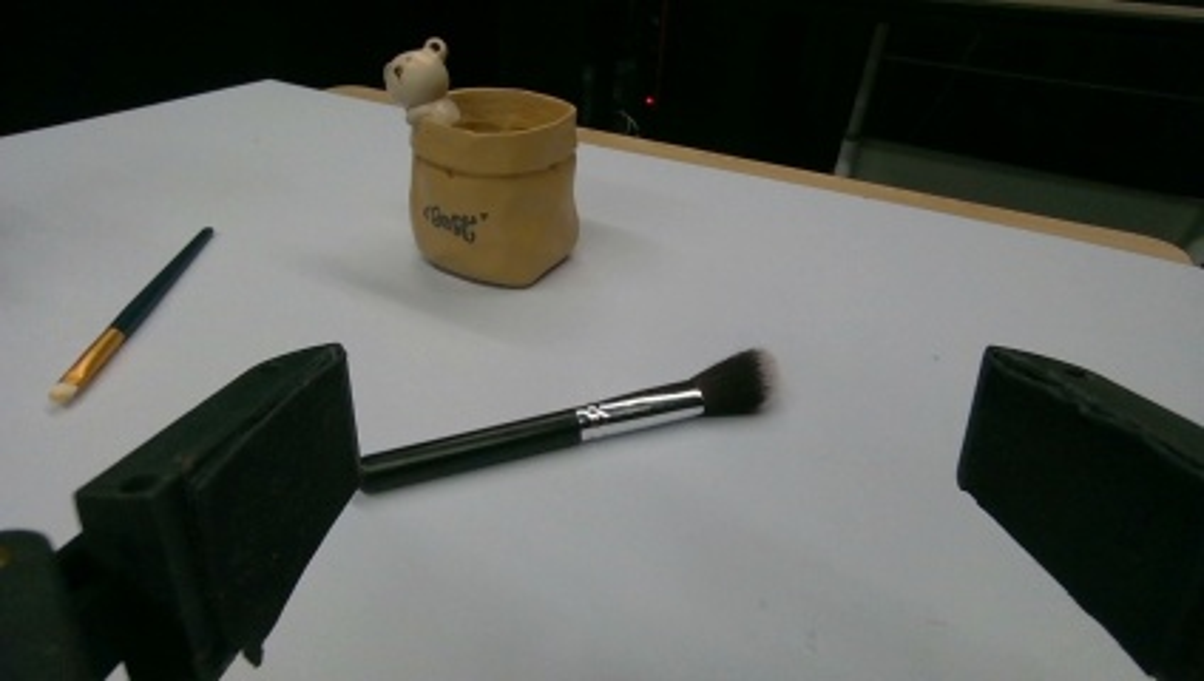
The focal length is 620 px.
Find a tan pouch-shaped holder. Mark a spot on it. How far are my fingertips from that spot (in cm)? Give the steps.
Where the fingertips would meet: pixel (649, 376), depth ≈ 11.2 cm
Tan pouch-shaped holder: pixel (495, 163), depth ≈ 26.5 cm
Forward = object depth - fingertip depth = 26.5 - 11.2 = 15.3 cm
Right of the fingertips ≈ -5.4 cm
Down from the fingertips ≈ -8.3 cm
Total distance = sqrt(forward^2 + right^2 + down^2) = sqrt(15.3^2 + (-5.4)^2 + (-8.3)^2) = 18.2 cm
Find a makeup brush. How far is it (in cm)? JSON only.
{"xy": [725, 390], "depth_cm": 22.1}
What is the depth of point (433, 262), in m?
0.324
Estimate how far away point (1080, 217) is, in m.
1.397
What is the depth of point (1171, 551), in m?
0.063
